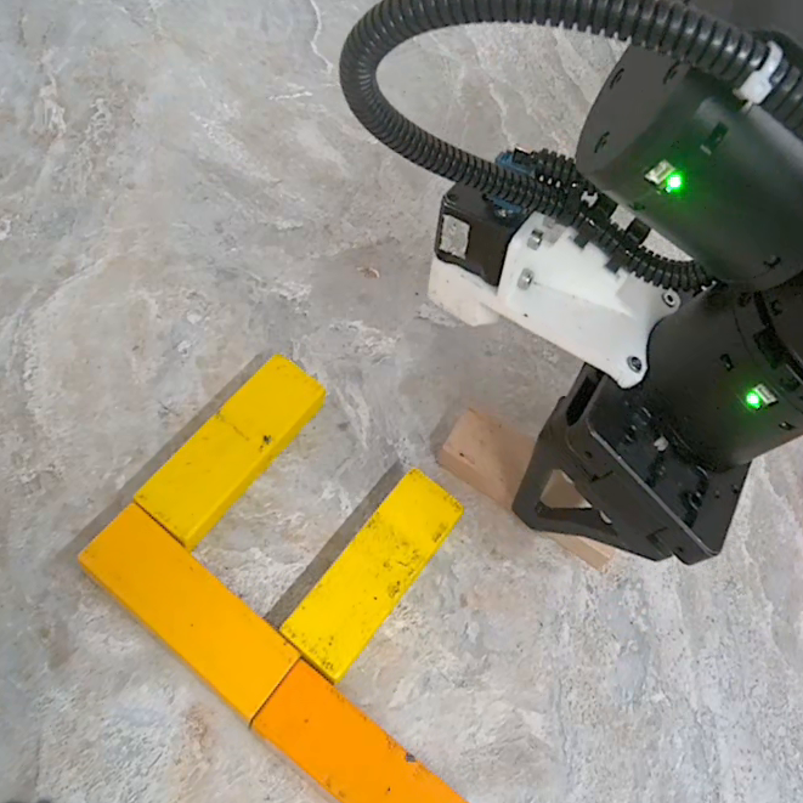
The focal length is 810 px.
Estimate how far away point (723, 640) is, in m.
0.37
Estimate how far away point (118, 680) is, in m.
0.30
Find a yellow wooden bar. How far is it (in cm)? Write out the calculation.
Pixel: (239, 441)
Opposite edges: (162, 525), (302, 370)
Apparent size = √((302 − 162)² + (525 − 370)²) = 209 px
Physical size ≈ 8.6 cm
Distance = focal length × physical size ÷ apparent size = 810 × 8.6 ÷ 209 = 33.3 cm
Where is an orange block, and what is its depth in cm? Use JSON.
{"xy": [401, 801], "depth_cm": 29.8}
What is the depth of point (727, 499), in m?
0.29
